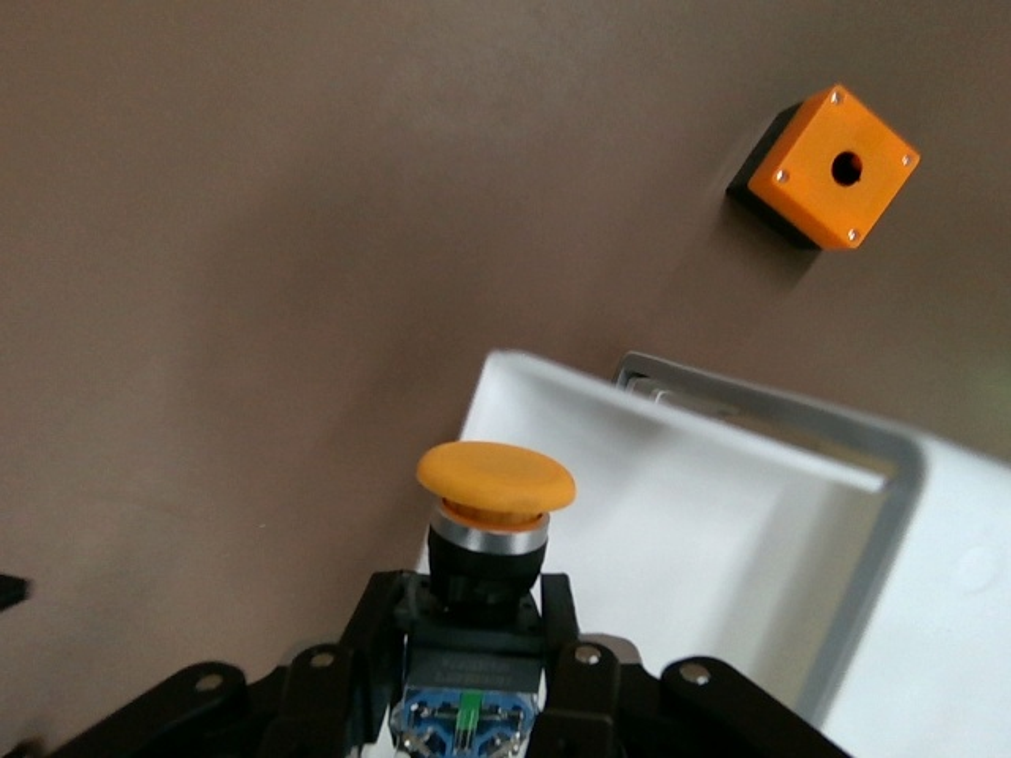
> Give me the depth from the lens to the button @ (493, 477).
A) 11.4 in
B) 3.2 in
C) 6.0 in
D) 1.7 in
C
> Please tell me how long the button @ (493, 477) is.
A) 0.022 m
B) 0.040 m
B
